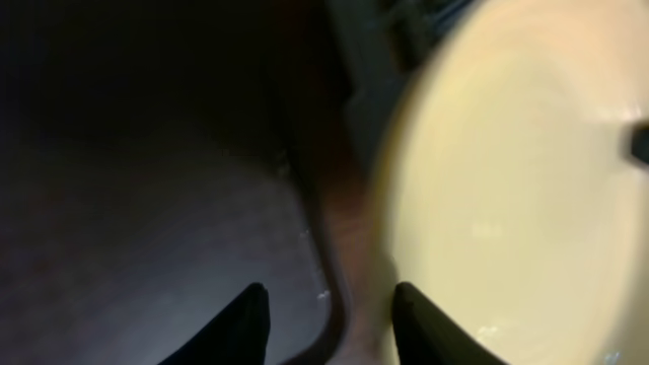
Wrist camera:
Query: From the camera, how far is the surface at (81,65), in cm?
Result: 20
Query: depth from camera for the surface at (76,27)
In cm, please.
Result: 20
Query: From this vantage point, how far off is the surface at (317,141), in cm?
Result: 27
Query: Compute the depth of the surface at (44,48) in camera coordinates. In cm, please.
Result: 20
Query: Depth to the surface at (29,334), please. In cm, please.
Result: 19
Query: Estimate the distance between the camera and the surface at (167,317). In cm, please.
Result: 22
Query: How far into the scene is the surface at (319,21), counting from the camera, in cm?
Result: 27
